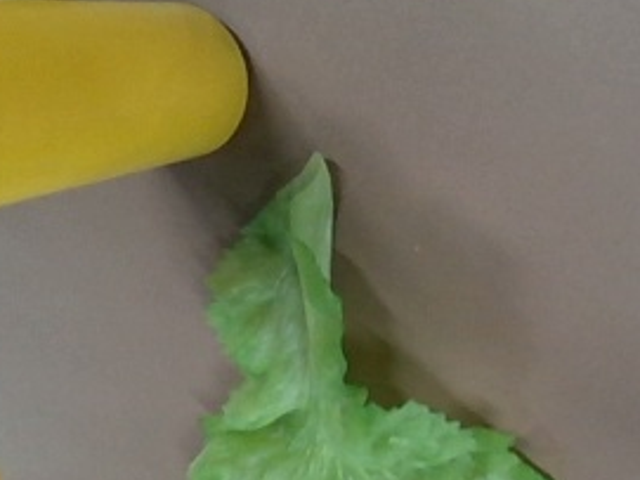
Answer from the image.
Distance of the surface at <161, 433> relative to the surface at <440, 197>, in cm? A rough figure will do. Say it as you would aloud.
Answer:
fourteen centimetres
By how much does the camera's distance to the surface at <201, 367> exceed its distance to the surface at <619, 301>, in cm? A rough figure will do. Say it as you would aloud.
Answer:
six centimetres
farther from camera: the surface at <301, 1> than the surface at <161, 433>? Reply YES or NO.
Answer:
NO
